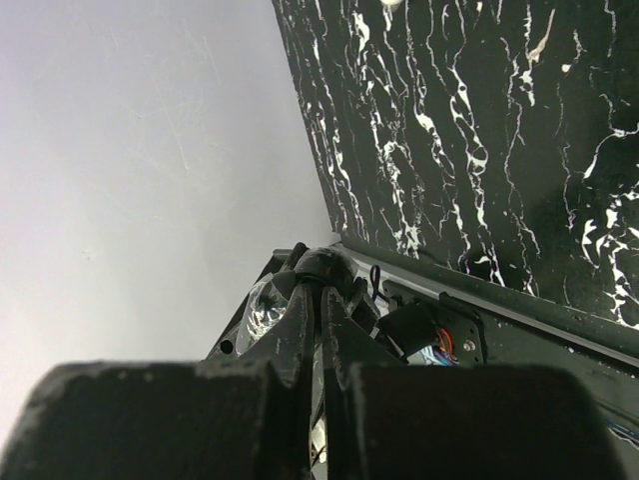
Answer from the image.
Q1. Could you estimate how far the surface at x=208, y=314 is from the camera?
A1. 72.9 centimetres

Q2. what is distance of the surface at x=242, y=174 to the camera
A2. 70.3 centimetres

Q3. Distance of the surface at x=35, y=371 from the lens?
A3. 63.1 centimetres

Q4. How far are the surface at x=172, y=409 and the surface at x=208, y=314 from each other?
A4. 73.6 centimetres

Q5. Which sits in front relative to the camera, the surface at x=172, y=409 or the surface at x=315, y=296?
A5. the surface at x=172, y=409

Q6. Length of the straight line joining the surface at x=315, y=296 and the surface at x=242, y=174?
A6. 59.6 centimetres

